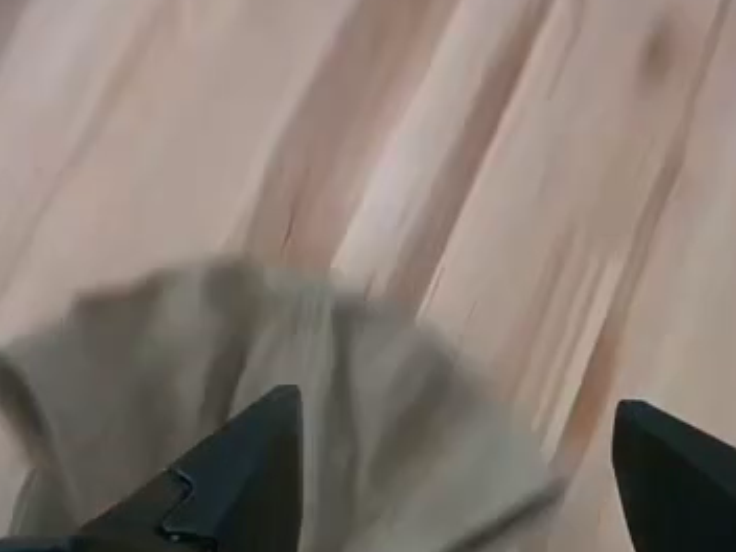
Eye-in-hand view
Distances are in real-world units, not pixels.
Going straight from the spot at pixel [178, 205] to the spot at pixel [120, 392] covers 8.0 centimetres.
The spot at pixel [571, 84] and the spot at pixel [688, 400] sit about 17.3 centimetres from each other.
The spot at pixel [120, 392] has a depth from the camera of 27.5 centimetres.
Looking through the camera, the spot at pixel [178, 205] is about 29.5 centimetres away.
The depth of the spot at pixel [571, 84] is 34.5 centimetres.
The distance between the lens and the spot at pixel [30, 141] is 28.7 centimetres.
